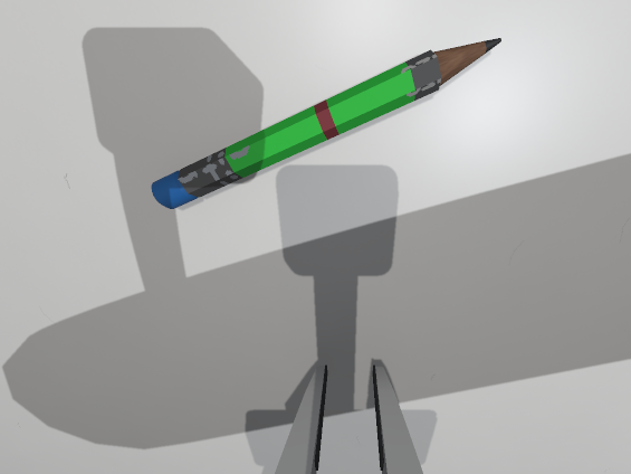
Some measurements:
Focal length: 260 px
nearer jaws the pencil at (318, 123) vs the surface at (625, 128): The pencil at (318, 123)
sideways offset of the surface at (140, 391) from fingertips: Left by 10 cm
